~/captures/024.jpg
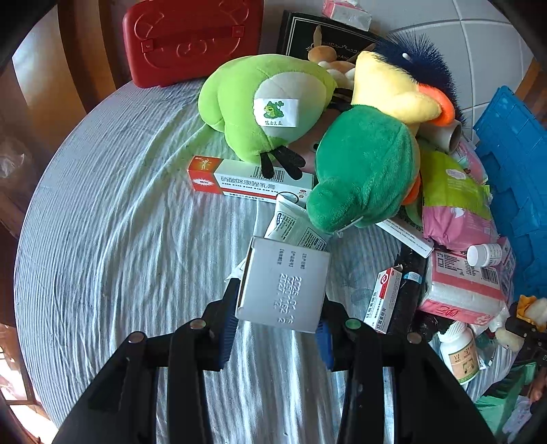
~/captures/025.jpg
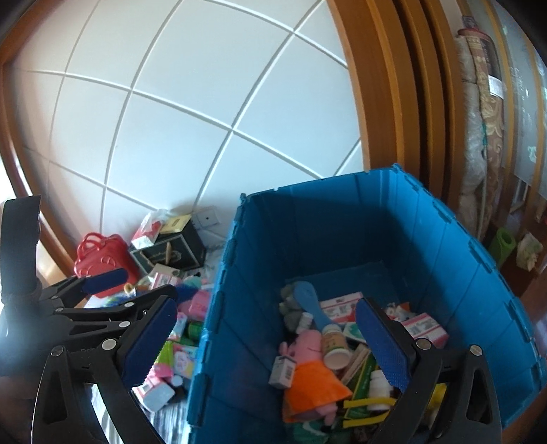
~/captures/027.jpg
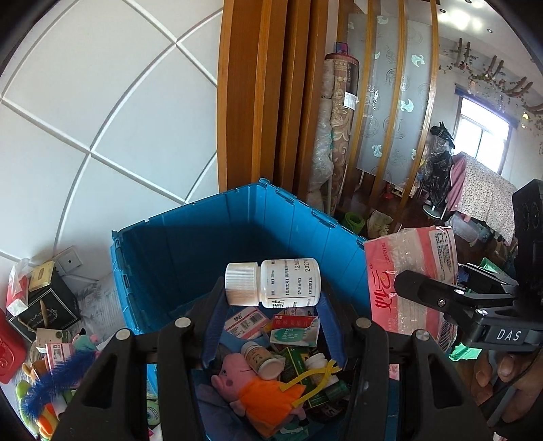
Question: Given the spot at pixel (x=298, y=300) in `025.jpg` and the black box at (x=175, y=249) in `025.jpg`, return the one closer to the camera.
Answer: Pretty sure it's the spot at pixel (x=298, y=300) in `025.jpg`.

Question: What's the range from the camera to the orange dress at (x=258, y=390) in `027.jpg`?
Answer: The orange dress at (x=258, y=390) in `027.jpg` sits about 30.4 cm away.

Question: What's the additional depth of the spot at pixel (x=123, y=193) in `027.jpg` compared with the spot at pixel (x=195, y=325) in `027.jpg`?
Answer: Roughly 47.2 cm.

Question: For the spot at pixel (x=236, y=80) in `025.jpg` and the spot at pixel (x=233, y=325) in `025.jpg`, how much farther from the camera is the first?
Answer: Just about 33.3 cm.

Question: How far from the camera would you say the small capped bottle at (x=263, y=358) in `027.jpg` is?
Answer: Looks like 35.1 cm.

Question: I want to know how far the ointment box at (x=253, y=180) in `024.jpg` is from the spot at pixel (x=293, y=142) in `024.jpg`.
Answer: approx 5.6 cm

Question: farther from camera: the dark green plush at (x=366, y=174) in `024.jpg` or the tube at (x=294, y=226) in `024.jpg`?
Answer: The tube lies farther out.

